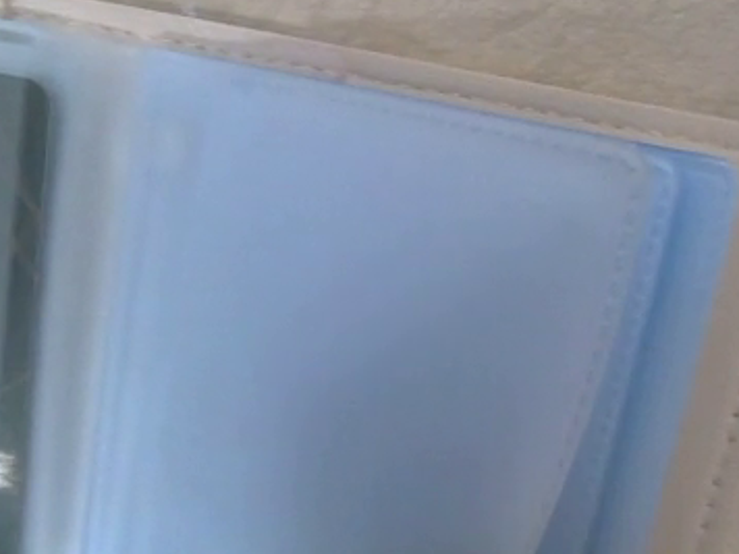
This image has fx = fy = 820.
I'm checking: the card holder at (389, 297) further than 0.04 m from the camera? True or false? true
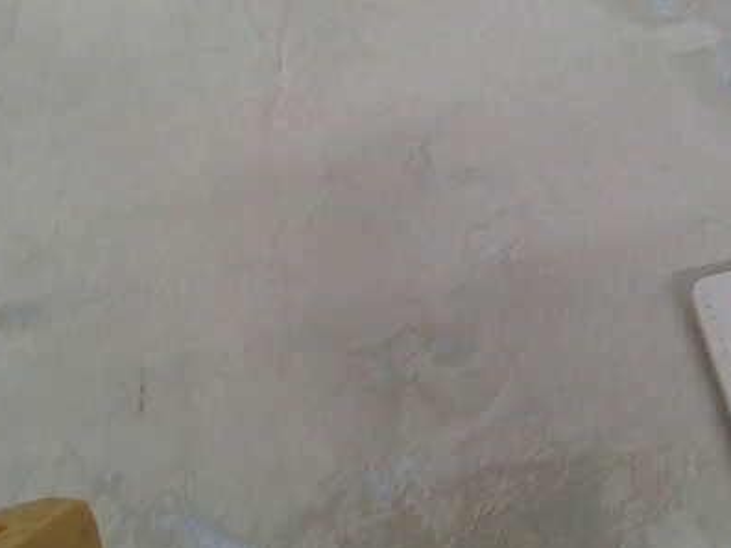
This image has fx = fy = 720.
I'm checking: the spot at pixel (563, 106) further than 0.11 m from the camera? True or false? true
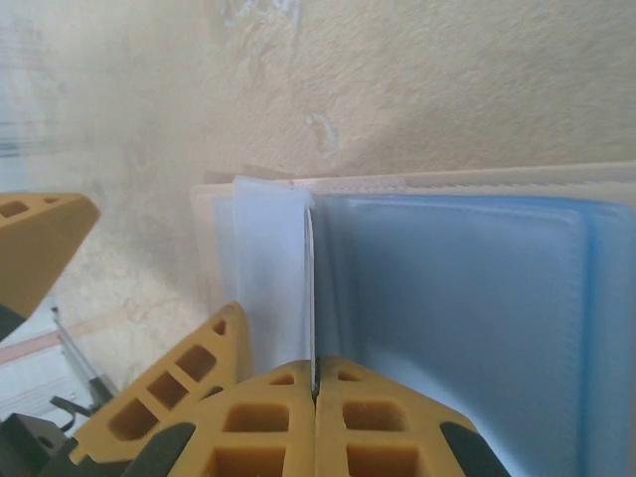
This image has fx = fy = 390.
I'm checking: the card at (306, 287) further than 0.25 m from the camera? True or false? false
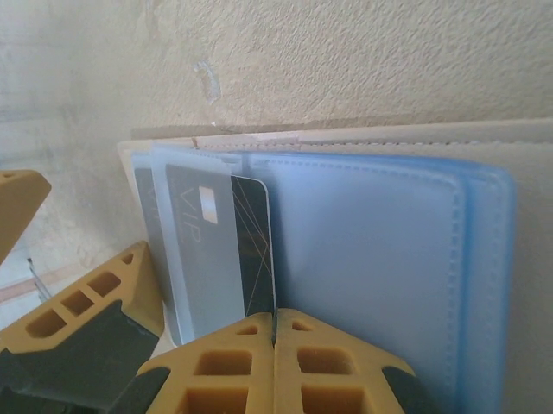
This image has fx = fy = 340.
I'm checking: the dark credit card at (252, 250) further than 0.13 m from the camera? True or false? false
